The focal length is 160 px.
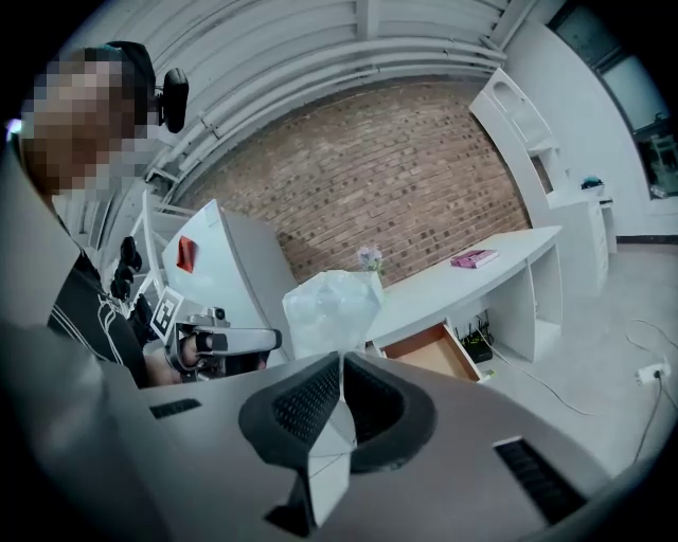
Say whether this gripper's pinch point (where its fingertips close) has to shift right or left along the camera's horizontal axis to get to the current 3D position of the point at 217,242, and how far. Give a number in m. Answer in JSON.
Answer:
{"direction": "left", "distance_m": 0.540}

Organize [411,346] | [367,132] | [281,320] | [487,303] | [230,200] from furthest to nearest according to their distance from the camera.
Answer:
[230,200], [367,132], [487,303], [281,320], [411,346]

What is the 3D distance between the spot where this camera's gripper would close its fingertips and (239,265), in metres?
0.694

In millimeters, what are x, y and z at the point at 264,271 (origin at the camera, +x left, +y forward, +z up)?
(410, 822, -3)

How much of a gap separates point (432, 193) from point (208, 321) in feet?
4.926

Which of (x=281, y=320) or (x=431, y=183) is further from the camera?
(x=431, y=183)

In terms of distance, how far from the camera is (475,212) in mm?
1085

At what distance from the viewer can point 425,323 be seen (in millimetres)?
613

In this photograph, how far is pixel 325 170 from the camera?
3.886 feet

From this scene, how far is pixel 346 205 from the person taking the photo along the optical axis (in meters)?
1.191

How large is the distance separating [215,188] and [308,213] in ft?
3.626

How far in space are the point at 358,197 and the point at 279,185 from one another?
688mm

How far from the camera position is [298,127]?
1.173 metres

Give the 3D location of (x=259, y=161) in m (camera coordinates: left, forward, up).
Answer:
(0.754, 1.232, 1.028)

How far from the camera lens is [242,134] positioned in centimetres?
119.2

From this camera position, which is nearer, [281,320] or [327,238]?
[281,320]

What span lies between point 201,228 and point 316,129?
4.224ft

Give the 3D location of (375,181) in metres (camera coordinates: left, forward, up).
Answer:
(-0.285, 1.156, 0.711)

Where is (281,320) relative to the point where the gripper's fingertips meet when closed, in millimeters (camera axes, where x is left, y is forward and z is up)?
(293, 670, -201)

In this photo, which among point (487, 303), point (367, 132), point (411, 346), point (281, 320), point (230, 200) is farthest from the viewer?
point (230, 200)

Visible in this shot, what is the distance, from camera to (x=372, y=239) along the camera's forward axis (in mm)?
1191

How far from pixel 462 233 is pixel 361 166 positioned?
0.992 m

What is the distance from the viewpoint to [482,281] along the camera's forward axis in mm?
539

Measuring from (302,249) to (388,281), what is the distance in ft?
2.359

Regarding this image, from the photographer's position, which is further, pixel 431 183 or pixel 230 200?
pixel 230 200

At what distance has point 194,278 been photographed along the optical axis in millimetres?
636

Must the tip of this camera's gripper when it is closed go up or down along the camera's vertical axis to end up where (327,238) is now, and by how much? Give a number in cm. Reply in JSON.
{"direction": "up", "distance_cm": 30.5}
